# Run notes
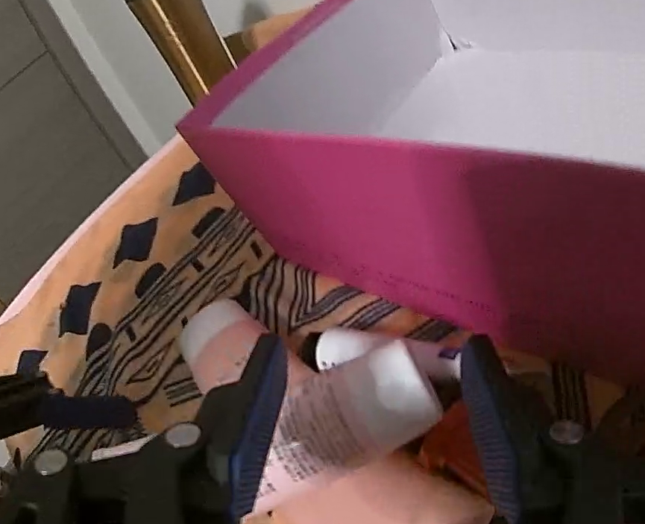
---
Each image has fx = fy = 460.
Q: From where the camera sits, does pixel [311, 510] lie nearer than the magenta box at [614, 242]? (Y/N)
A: N
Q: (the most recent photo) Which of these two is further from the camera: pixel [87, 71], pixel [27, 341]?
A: pixel [87, 71]
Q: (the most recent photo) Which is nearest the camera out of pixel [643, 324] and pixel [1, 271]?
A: pixel [643, 324]
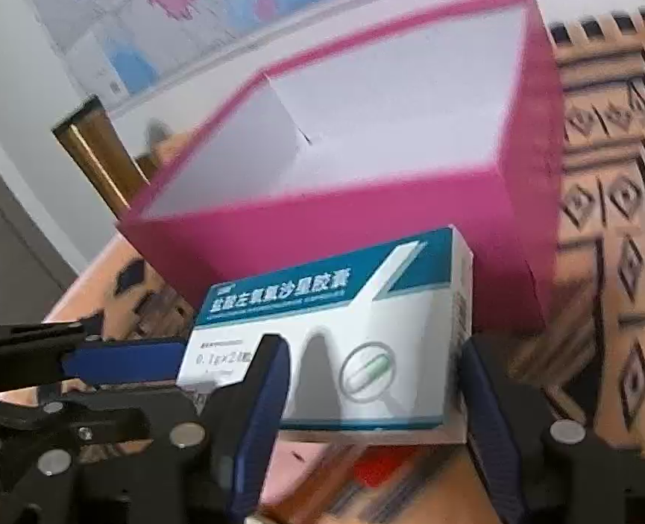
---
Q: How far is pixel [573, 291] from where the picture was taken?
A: roughly 0.217 m
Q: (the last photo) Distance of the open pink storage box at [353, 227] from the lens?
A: roughly 0.208 m
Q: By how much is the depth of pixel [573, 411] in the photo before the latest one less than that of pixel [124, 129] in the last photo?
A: 0.640 m
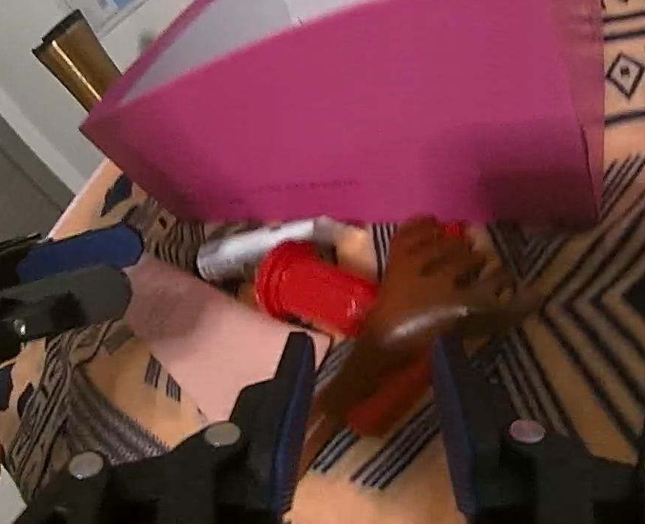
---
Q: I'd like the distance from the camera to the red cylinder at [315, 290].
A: roughly 0.178 m
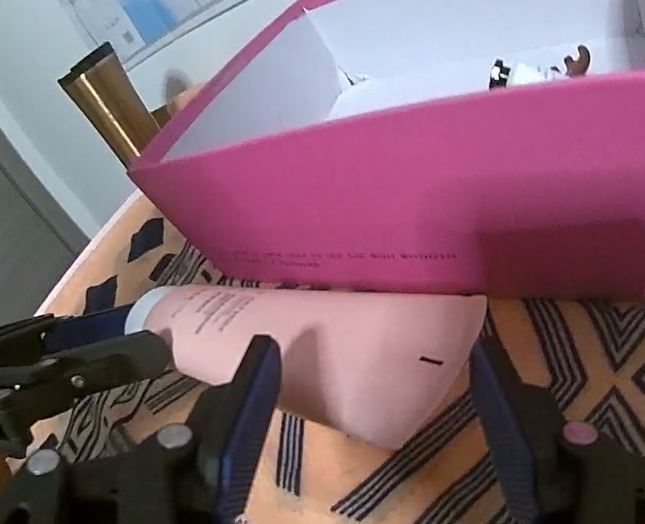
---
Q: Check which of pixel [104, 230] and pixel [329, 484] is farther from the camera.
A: pixel [104, 230]
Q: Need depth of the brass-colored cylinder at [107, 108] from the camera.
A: roughly 0.500 m
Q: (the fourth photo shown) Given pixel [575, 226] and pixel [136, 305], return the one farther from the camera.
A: pixel [136, 305]
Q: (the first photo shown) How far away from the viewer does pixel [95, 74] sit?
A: roughly 1.224 m
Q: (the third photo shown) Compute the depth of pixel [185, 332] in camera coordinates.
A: roughly 0.213 m
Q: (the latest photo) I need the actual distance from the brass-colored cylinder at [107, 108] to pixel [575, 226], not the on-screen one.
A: roughly 0.533 m
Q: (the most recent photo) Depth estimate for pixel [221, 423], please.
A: roughly 0.084 m
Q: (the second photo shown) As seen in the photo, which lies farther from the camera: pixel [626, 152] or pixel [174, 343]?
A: pixel [626, 152]
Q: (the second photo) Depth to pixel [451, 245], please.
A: roughly 0.133 m
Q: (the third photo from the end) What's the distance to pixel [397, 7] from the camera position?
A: roughly 0.401 m
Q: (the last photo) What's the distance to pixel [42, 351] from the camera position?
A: roughly 0.207 m
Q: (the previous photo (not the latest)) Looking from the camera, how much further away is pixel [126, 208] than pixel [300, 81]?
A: roughly 0.271 m
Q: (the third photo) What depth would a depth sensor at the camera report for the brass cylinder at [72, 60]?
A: roughly 0.475 m
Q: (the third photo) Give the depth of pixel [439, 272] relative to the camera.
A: roughly 0.145 m
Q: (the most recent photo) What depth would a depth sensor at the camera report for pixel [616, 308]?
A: roughly 0.156 m
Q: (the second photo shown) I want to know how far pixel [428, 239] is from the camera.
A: roughly 0.139 m
